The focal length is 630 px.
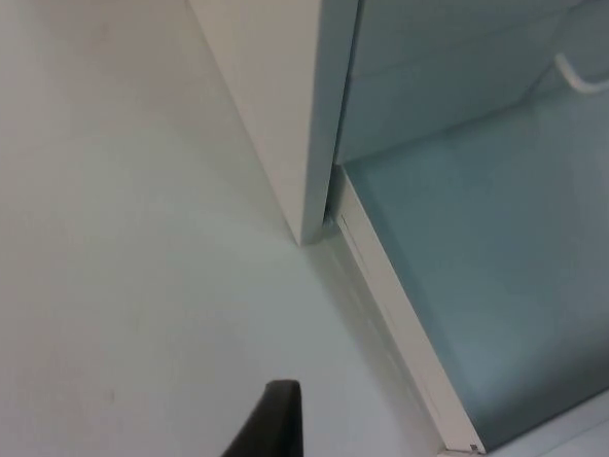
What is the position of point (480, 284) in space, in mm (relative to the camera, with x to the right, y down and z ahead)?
(119, 38, 423)

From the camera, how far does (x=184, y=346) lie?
1.322 feet

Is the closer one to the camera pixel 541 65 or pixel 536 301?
pixel 541 65

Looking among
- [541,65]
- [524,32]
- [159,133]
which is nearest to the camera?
[524,32]

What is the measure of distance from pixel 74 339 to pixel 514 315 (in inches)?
11.23

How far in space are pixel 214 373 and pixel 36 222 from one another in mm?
163

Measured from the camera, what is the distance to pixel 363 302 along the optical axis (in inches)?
16.48

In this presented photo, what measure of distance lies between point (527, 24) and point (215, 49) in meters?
0.258

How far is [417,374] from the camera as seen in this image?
389mm

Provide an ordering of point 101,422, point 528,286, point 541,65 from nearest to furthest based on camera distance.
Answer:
point 541,65, point 101,422, point 528,286

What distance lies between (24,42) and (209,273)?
0.803 ft

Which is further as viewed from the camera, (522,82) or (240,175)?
(240,175)

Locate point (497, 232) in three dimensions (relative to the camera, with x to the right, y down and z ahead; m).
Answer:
(0.135, 0.003, 0.439)

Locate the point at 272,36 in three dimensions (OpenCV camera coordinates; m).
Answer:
(-0.014, -0.086, 0.287)

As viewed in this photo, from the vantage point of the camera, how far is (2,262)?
0.424 metres

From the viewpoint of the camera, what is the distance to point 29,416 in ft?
1.255

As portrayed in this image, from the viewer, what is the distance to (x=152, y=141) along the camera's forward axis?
1.535 feet

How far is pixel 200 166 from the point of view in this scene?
46.0 cm

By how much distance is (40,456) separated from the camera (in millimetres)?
373

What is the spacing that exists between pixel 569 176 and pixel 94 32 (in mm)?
380

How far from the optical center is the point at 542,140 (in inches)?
18.36

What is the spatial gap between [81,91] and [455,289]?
12.25 inches
